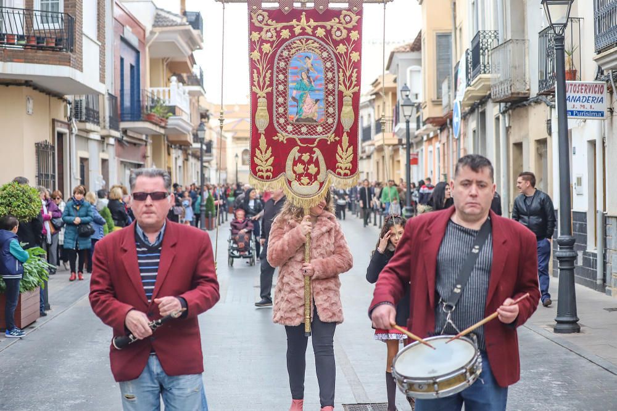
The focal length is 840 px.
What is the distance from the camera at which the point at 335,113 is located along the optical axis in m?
7.38

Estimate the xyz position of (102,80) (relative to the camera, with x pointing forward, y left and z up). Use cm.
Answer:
(2294, 560, 341)

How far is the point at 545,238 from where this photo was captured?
11758 millimetres

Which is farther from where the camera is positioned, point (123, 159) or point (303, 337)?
point (123, 159)

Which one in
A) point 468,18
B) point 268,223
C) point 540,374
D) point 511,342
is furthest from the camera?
point 468,18

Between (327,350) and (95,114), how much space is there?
66.4ft

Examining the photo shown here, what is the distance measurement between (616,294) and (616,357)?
4.82 m

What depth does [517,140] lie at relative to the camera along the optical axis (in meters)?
19.9

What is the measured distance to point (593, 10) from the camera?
13203 millimetres

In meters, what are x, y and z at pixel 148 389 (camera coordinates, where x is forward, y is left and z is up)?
(4.10, 0.78, -0.90)

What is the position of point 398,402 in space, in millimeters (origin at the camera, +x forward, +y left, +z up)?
(6852, -735, -1601)

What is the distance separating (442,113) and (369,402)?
27.2 meters

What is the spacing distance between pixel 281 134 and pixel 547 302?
6183 mm

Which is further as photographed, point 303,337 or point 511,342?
point 303,337

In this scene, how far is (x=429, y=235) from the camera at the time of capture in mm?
4027

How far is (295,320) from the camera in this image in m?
6.18

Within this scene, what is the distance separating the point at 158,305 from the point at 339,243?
2.68 metres

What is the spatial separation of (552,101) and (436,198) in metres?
7.52

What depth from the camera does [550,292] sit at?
13750 millimetres

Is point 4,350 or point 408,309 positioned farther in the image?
point 4,350

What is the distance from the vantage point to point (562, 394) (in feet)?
22.9

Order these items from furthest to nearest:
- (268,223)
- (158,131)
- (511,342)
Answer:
1. (158,131)
2. (268,223)
3. (511,342)

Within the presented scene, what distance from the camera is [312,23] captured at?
291 inches
